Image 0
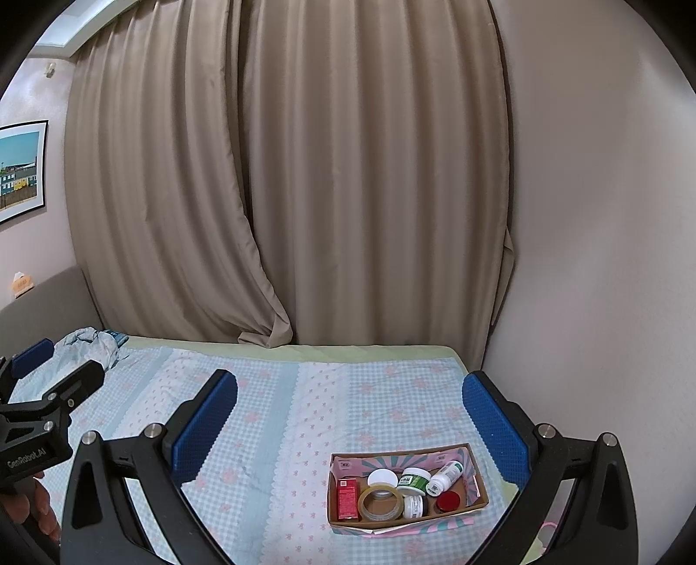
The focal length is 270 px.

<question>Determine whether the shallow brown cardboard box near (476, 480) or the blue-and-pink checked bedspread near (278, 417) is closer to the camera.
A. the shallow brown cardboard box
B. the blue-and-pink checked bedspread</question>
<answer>A</answer>
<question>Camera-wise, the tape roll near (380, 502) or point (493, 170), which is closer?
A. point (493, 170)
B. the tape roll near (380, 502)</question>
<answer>B</answer>
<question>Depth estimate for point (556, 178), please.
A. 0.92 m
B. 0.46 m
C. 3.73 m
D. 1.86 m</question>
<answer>B</answer>
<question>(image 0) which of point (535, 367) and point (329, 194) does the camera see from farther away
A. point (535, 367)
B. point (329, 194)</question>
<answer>B</answer>
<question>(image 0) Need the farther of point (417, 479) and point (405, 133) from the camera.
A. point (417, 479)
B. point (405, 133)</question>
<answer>B</answer>
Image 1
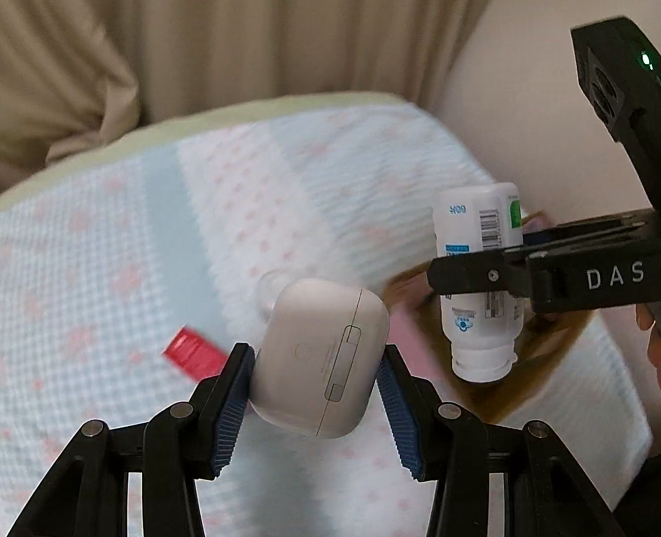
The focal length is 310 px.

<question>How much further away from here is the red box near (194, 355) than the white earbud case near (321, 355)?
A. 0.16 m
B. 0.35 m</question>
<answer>A</answer>
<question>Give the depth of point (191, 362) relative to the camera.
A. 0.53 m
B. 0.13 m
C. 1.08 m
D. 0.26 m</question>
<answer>D</answer>
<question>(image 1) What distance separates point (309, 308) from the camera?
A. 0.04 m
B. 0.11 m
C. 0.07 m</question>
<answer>B</answer>
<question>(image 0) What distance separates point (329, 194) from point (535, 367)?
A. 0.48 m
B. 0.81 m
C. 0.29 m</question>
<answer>B</answer>
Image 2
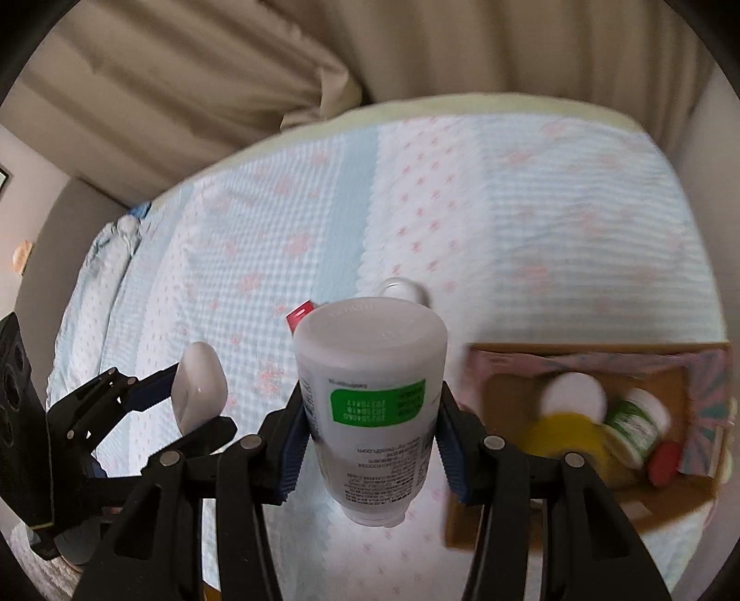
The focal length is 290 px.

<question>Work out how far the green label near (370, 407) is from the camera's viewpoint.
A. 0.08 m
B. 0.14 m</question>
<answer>A</answer>
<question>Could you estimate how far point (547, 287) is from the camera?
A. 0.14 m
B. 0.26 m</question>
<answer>B</answer>
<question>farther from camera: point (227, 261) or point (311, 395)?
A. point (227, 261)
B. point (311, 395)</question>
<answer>A</answer>
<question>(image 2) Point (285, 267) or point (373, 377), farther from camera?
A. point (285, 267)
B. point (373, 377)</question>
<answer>A</answer>
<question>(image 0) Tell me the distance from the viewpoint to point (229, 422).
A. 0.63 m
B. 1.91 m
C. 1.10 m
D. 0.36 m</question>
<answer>A</answer>
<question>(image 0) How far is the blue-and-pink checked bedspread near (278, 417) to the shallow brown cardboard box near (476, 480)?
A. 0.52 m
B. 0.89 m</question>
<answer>A</answer>
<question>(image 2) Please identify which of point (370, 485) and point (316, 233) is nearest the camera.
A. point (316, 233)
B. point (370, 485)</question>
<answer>B</answer>
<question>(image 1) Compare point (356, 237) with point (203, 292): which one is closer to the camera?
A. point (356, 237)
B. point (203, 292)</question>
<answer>B</answer>
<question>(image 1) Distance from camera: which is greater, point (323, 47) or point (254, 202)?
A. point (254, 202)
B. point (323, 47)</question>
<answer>B</answer>
